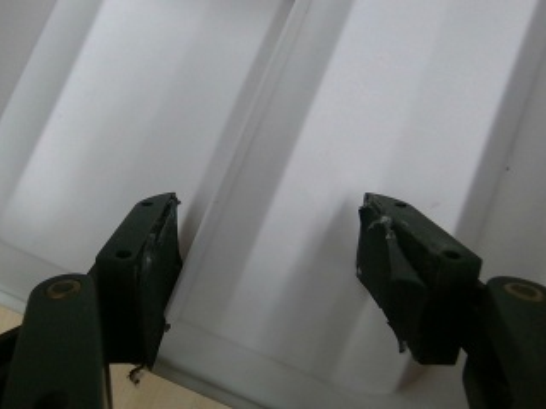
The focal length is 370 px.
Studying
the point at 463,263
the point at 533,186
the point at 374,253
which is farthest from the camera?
the point at 533,186

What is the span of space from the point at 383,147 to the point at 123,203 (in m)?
0.118

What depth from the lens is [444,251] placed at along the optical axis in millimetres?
80

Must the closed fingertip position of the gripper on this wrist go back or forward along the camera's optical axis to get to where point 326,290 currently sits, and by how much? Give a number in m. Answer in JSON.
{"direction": "forward", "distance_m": 0.041}

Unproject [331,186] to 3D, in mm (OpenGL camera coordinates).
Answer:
(25, 8, -163)

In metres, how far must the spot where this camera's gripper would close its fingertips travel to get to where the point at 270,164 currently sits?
0.053

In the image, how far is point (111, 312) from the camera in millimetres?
72

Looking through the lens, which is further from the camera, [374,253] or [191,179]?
[191,179]

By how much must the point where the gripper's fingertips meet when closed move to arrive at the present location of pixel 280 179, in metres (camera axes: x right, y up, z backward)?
(0.003, 0.017, -0.048)

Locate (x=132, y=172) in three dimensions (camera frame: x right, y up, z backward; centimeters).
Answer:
(-6.4, 1.4, -16.3)

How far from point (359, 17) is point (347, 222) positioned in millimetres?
92

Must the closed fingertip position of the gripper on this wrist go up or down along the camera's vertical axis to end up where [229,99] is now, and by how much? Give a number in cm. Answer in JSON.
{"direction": "up", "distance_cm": 5.4}

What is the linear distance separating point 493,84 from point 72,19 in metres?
0.195

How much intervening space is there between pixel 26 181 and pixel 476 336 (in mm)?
177

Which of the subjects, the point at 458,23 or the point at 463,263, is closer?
the point at 463,263

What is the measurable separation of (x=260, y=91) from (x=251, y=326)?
0.329 feet

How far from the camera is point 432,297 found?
78 millimetres

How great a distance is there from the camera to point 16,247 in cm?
15.3

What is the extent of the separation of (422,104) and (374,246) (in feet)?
0.300

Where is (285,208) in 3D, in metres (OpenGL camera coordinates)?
(0.005, -0.002, -0.160)

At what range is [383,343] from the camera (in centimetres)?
14.6

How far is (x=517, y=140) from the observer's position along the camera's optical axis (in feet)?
0.558

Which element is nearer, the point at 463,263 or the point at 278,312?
the point at 463,263

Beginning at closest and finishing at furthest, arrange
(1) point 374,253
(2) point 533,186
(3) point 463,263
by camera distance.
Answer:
(3) point 463,263 → (1) point 374,253 → (2) point 533,186

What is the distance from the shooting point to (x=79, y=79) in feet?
0.537

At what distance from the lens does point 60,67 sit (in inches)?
6.41

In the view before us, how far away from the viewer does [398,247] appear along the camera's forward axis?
9.3 cm
